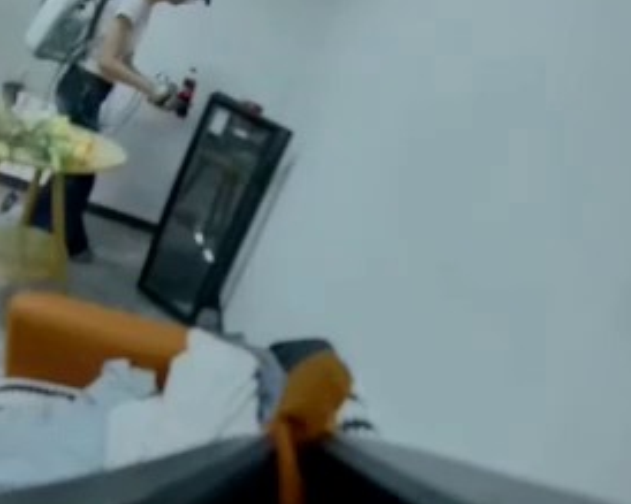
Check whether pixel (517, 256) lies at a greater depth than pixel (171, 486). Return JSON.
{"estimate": true}
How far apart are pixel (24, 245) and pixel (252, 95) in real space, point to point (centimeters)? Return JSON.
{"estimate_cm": 155.9}
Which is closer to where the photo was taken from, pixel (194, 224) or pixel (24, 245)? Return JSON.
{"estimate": "pixel (24, 245)"}
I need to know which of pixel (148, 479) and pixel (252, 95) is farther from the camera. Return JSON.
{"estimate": "pixel (252, 95)"}
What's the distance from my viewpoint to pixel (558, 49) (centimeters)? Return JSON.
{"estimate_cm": 47.8}
